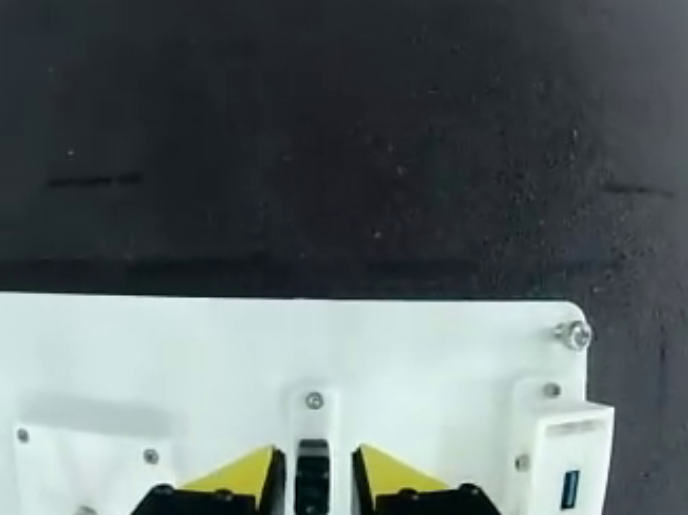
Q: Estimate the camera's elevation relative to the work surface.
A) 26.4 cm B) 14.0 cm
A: B) 14.0 cm
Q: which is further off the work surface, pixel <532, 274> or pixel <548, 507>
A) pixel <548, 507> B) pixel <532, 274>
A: A) pixel <548, 507>
